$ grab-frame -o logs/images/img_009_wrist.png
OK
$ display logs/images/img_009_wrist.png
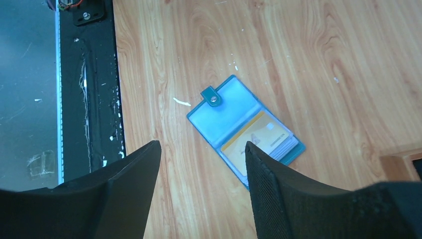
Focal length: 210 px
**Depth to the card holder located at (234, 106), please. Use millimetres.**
328 millimeters.

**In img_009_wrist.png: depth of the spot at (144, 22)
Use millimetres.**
409 millimeters.

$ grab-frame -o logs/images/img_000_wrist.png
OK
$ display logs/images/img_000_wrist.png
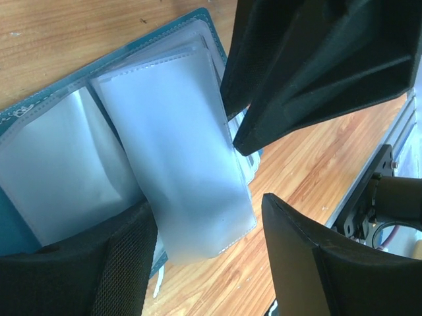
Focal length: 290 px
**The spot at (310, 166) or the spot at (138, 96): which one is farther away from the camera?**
The spot at (310, 166).

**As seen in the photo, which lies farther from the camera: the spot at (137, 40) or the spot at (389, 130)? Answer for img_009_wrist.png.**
The spot at (137, 40).

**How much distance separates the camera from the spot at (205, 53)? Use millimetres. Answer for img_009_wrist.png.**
370 millimeters.

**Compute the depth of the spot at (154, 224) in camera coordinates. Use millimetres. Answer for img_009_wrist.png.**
328 millimeters.

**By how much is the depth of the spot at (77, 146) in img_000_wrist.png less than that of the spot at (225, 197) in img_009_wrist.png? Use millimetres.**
204 millimeters.

